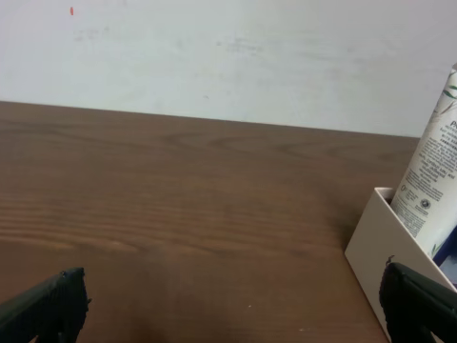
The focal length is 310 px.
- I need to line up with the tube at (x=454, y=163). How far sideways, in cm? Roughly is fine.
- Just about 17 centimetres right.
- how far is the tube at (x=454, y=163) in front of gripper along the direction its pointing
Measure in cm. Roughly is fine.
- Around 14 centimetres to go.
